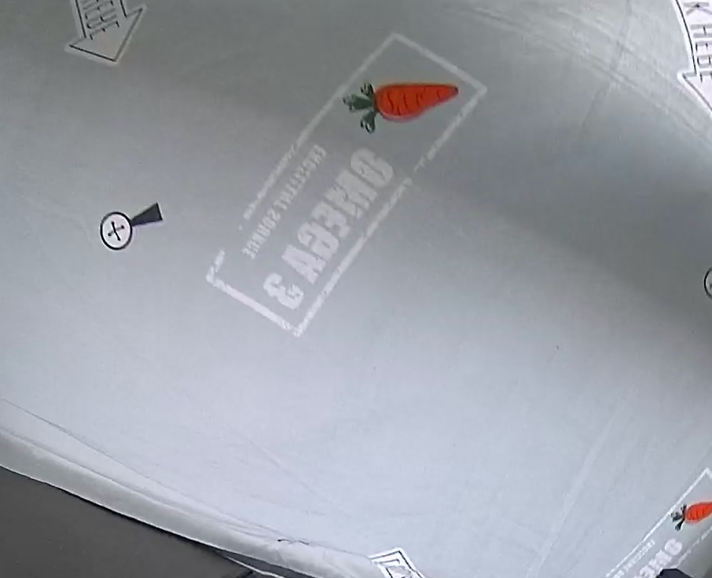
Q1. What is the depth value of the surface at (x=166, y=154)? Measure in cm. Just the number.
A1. 41.8

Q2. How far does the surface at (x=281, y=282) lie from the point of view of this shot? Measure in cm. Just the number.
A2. 43.5

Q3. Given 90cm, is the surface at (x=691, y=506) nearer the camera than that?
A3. Yep

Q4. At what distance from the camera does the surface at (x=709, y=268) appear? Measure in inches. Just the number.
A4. 17.9

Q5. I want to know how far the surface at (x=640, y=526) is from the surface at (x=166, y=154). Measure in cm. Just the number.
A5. 57.4

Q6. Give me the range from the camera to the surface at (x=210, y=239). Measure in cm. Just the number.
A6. 42.6

